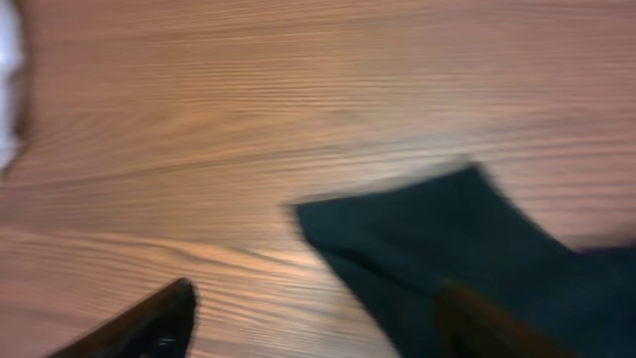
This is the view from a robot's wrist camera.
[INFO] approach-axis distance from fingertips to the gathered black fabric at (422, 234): 129mm
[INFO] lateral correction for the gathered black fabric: Right
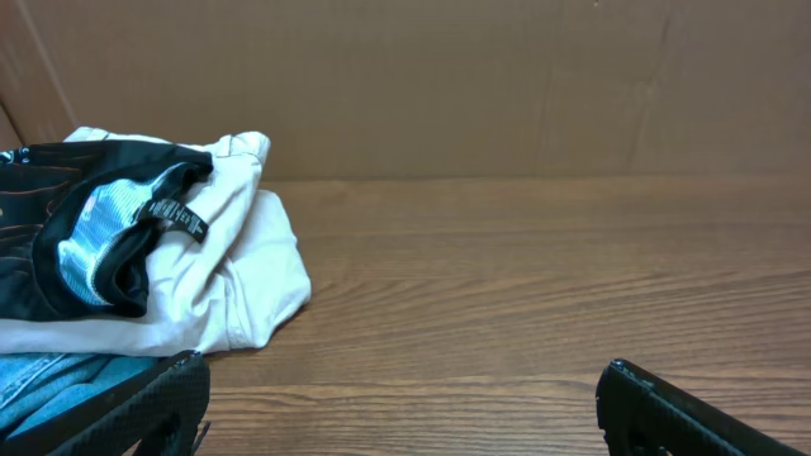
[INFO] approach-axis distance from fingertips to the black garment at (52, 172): 249mm
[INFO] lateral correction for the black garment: Left
